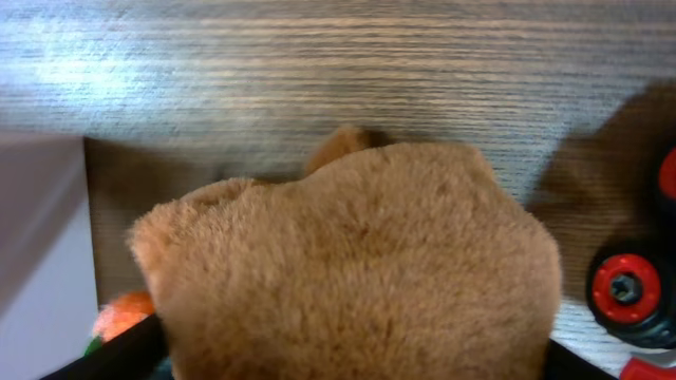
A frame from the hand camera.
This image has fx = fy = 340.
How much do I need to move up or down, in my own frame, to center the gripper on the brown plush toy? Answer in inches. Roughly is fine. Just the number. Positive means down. -1
